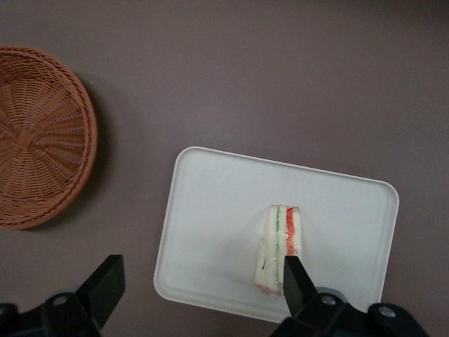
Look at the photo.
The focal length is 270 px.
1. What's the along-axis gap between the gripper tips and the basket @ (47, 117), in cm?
32.3
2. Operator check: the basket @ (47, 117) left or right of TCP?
left
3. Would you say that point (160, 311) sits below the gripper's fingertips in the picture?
yes
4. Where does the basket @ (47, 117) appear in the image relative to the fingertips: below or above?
above
